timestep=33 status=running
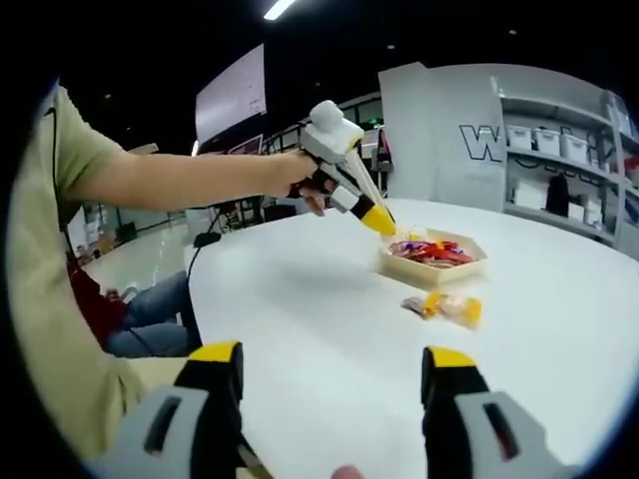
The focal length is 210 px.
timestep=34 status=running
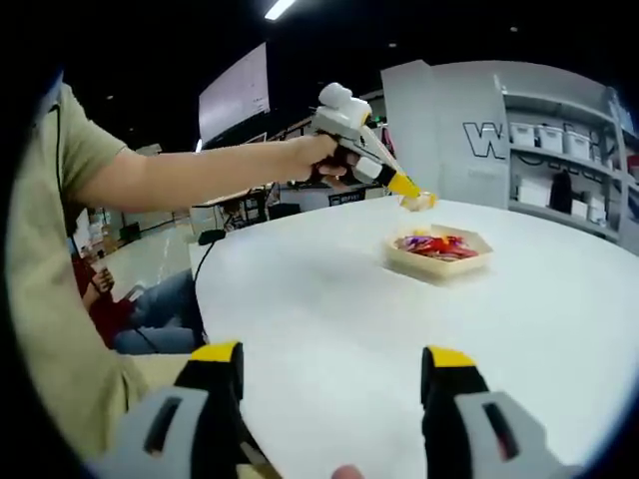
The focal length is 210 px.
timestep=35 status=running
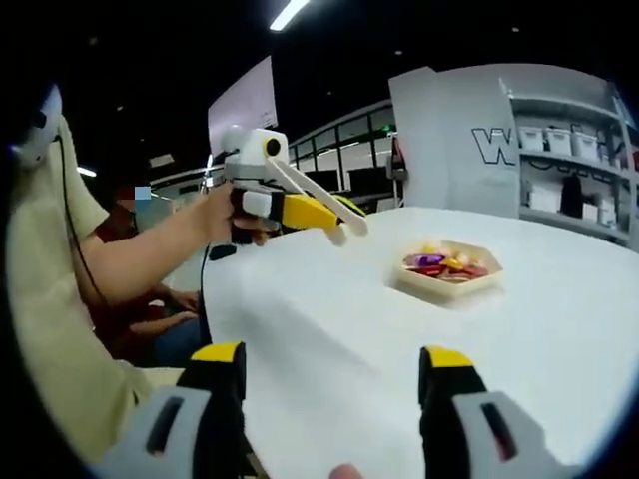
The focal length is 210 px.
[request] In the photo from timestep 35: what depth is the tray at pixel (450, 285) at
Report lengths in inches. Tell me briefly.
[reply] Around 9.7 inches.
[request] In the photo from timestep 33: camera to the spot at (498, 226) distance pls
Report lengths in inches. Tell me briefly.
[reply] 22.3 inches, roughly.
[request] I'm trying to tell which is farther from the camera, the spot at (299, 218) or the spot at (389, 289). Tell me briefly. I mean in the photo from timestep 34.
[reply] The spot at (299, 218) is farther.
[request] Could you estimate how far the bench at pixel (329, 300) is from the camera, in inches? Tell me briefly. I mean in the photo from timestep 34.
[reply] About 10.4 inches.
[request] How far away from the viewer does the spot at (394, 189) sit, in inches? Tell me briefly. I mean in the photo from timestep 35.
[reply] About 104.2 inches.
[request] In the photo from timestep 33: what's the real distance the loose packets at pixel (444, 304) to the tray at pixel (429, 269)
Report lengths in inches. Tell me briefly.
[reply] About 2.6 inches.
